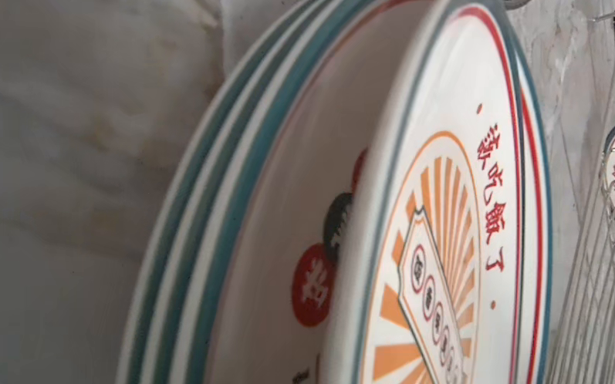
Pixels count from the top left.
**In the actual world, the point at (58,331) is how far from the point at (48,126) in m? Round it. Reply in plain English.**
Taking depth into account, the point at (58,331) and the point at (48,126) are 0.03 m apart.

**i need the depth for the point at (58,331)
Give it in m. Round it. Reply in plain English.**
The point at (58,331) sits 0.09 m from the camera.

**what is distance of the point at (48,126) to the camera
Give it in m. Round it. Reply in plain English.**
The point at (48,126) sits 0.09 m from the camera.

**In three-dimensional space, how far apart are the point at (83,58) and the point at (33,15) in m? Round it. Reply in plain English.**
The direct distance between the point at (83,58) and the point at (33,15) works out to 0.01 m.

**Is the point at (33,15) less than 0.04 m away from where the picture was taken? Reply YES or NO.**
NO

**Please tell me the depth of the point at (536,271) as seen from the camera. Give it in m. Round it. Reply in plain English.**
From where the picture was taken, the point at (536,271) is about 0.22 m away.

